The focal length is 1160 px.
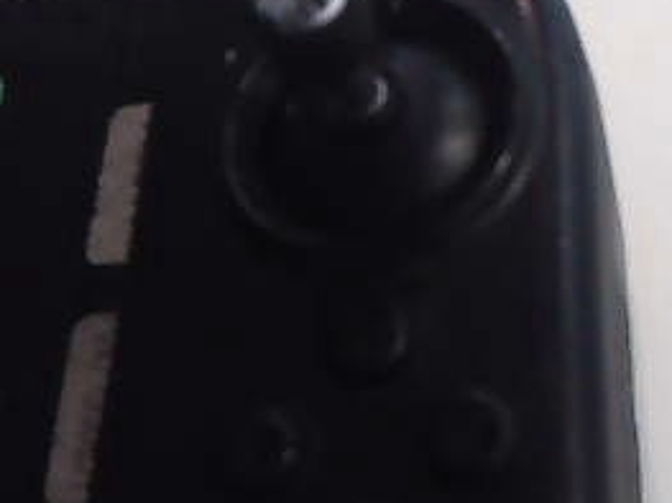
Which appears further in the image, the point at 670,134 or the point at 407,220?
the point at 670,134

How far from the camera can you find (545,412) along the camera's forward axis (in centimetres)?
9.0

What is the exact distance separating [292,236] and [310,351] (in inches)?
0.42

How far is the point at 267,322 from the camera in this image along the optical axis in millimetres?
103

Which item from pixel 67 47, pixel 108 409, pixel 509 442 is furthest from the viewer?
pixel 67 47

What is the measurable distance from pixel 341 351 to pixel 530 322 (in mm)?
16

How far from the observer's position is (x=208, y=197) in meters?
0.114

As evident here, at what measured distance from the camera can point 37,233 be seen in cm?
12.7

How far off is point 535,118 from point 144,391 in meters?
0.043

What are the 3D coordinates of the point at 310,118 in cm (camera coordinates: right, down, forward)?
(-0.2, -1.2, 10.4)

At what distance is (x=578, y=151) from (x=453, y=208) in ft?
0.041

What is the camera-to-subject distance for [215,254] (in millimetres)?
110

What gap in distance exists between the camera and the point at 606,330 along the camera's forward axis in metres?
0.096

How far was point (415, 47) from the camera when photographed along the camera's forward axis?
10.5cm

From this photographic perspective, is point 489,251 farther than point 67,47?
No

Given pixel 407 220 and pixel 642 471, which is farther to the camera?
pixel 642 471

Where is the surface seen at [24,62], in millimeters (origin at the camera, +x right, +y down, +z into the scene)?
(-35, -22, 140)

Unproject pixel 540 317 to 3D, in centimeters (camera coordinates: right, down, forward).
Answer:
(1.7, 0.5, 9.3)

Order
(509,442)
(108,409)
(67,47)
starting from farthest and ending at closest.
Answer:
(67,47)
(108,409)
(509,442)

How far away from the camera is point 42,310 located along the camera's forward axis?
0.122 m

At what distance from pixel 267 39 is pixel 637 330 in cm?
6.2

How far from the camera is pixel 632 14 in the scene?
150mm
